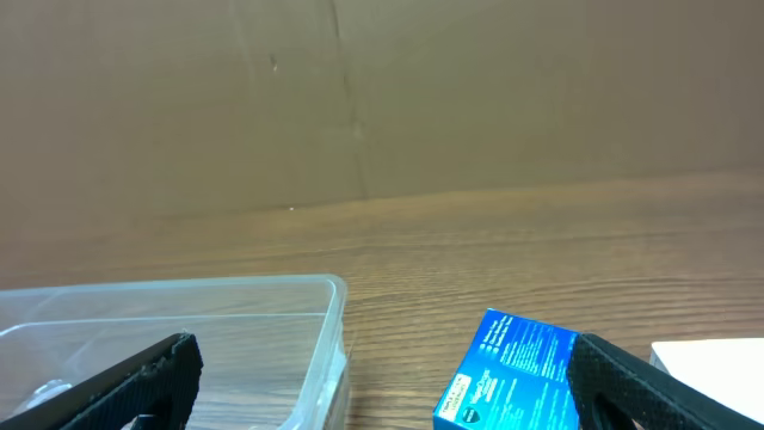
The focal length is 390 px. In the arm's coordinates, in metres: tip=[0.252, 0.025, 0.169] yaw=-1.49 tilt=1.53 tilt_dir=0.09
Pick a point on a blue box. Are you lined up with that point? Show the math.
Blue box: at (507, 393)
Where the gripper would land if lowered vertically: below the image
Error right in the image ≈ 0.060 m
Error up in the image ≈ 0.104 m
Image right, in the arm's axes = (cos(yaw), sin(yaw)) = (cos(-1.49), sin(-1.49)) = (0.081, -0.997)
Image up, in the arm's axes = (-sin(yaw), cos(yaw)) = (0.997, 0.081)
Move = error right × image right + error up × image up = 0.060 × (0.081, -0.997) + 0.104 × (0.997, 0.081) = (0.109, -0.051) m
New position = tip + move = (0.252, 0.025) + (0.109, -0.051) = (0.361, -0.026) m
Distance to move = √(0.109² + (-0.051)²) = 0.120 m
Lined up (within 0.02 m)? 0.120 ≥ 0.02, so no
